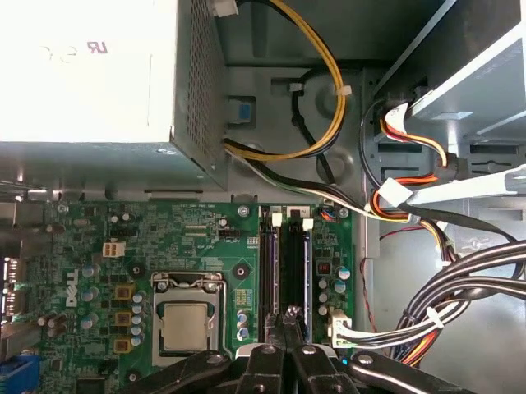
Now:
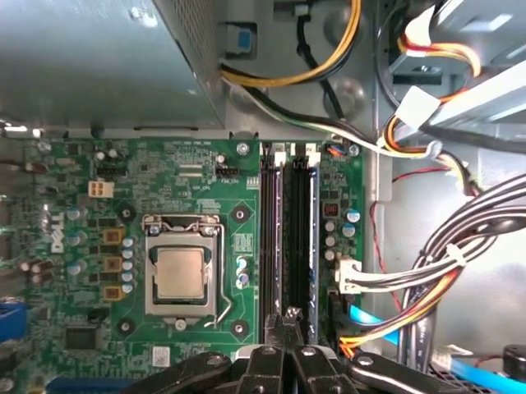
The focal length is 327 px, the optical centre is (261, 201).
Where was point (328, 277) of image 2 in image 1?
[322, 330]
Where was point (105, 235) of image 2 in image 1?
[116, 292]
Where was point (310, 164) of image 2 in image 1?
[304, 228]
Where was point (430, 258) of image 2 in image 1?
[412, 318]
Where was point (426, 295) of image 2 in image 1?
[410, 353]
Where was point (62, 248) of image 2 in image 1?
[75, 302]
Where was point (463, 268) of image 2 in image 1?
[441, 329]
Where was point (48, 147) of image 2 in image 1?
[66, 209]
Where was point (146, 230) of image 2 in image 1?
[154, 286]
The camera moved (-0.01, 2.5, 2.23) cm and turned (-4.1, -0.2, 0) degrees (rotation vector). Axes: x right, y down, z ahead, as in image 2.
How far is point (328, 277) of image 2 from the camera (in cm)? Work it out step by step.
Match in image 1: (322, 330)
Lens distortion: small
With the camera's turn undone = (322, 330) rotated by (4.1, 0.2, 0) degrees = (322, 304)
Disparity in y = 304 − 277 = 27 px
Pixels from centre = 304 − 201 = 103 px
Depth = (focal length × move down − pixels from centre × move ahead) / disparity = (327 × 2.5 − 103 × 2.23) / 27 = (817.5 − 229.69) / 27 = 587.81 / 27 = 21.8 cm
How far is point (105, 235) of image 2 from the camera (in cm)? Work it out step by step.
Match in image 1: (116, 292)
Lens distortion: small
With the camera's turn undone = (116, 292) rotated by (4.1, 0.2, 0) degrees = (120, 267)
Disparity in y = 267 − 235 = 32 px
Pixels from centre = 267 − 201 = 66 px
Depth = (focal length × move down − pixels from centre × move ahead) / disparity = (327 × 2.5 − 66 × 2.23) / 32 = (817.5 − 147.18) / 32 = 670.32 / 32 = 20.9 cm
